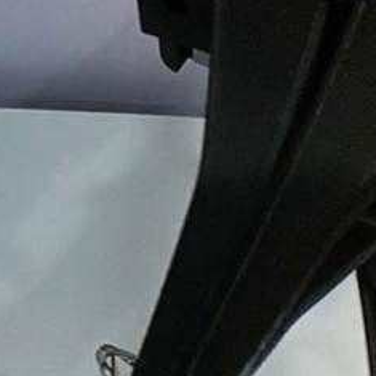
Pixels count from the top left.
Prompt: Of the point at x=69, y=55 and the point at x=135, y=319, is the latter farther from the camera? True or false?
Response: False

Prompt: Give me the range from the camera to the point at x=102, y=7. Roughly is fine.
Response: ~64 centimeters

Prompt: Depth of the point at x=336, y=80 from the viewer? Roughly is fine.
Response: ~7 centimeters

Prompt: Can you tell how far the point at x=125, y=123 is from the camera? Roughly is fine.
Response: ~67 centimeters

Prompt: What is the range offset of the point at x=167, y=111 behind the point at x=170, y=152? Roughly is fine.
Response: ~11 centimeters

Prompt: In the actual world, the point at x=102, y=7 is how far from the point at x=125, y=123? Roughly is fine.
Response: ~15 centimeters

